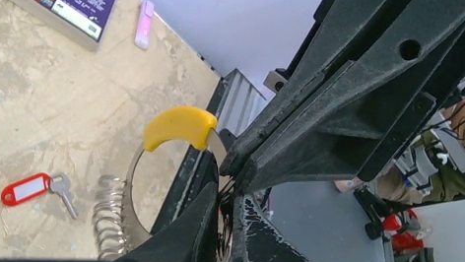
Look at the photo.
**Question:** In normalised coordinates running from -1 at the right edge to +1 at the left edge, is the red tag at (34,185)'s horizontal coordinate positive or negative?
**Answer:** Positive.

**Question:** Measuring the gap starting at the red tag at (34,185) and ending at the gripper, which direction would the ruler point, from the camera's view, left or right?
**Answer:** Right.

